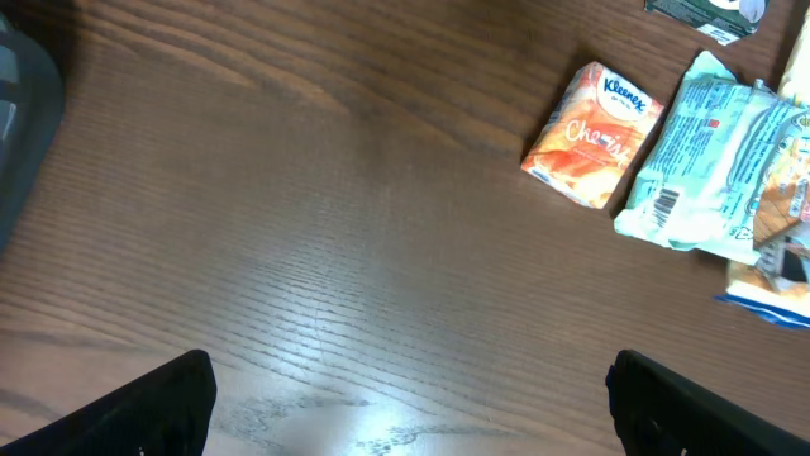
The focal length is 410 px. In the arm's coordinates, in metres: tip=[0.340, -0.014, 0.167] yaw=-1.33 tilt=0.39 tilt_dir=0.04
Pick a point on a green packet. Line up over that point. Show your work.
Green packet: pixel (699, 185)
Where the gripper would land: (384, 261)
Gap right in the image: about 0.183 m
Gap up in the image: about 0.051 m
Image right, in the arm's axes = (cos(yaw), sin(yaw)) = (cos(-1.33), sin(-1.33)) = (0.238, -0.971)
Image up, in the arm's axes = (-sin(yaw), cos(yaw)) = (0.971, 0.238)
Move = gap right * image right + gap up * image up = 0.183 * (0.238, -0.971) + 0.051 * (0.971, 0.238) = (0.093, -0.166) m
New position = tip + move = (0.340, -0.014) + (0.093, -0.166) = (0.433, -0.180) m
Distance to move = sqrt(0.093^2 + (-0.166)^2) = 0.190 m
Lined up before moving (within 0.02 m)? 0.190 >= 0.02, so no
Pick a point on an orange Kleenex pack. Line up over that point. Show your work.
Orange Kleenex pack: pixel (605, 115)
Where the gripper would land: (384, 261)
Gap right in the image: about 0.128 m
Gap up in the image: about 0.091 m
Image right, in the arm's axes = (cos(yaw), sin(yaw)) = (cos(-1.33), sin(-1.33)) = (0.238, -0.971)
Image up, in the arm's axes = (-sin(yaw), cos(yaw)) = (0.971, 0.238)
Move = gap right * image right + gap up * image up = 0.128 * (0.238, -0.971) + 0.091 * (0.971, 0.238) = (0.119, -0.103) m
New position = tip + move = (0.340, -0.014) + (0.119, -0.103) = (0.459, -0.117) m
Distance to move = sqrt(0.119^2 + (-0.103)^2) = 0.157 m
Lined up before moving (within 0.02 m)? 0.157 >= 0.02, so no
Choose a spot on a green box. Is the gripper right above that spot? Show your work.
Green box: pixel (727, 19)
Where the gripper would land: (384, 261)
Gap right in the image: about 0.208 m
Gap up in the image: about 0.153 m
Image right, in the arm's axes = (cos(yaw), sin(yaw)) = (cos(-1.33), sin(-1.33)) = (0.238, -0.971)
Image up, in the arm's axes = (-sin(yaw), cos(yaw)) = (0.971, 0.238)
Move = gap right * image right + gap up * image up = 0.208 * (0.238, -0.971) + 0.153 * (0.971, 0.238) = (0.198, -0.166) m
New position = tip + move = (0.340, -0.014) + (0.198, -0.166) = (0.538, -0.180) m
Distance to move = sqrt(0.198^2 + (-0.166)^2) = 0.258 m
Lined up (within 0.02 m)? 0.258 >= 0.02, so no
